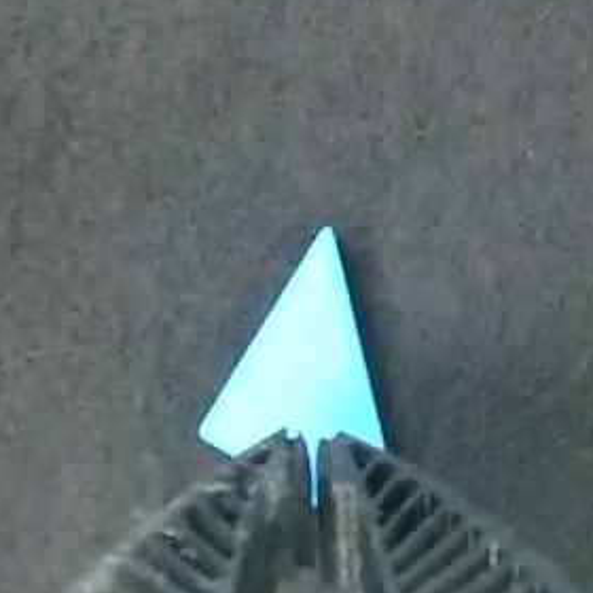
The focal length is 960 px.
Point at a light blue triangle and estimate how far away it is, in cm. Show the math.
Pixel: (299, 369)
Endpoints: (259, 329), (376, 401)
Size in the image = √((376 − 259)² + (401 − 329)²) = 137 px
Actual size ≈ 2.0 cm
Depth = focal length × actual size / size in the image = 960 × 2.0 / 137 = 14.0 cm
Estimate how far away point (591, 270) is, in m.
0.147
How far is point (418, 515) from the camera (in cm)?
11.1
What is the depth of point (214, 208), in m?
0.144
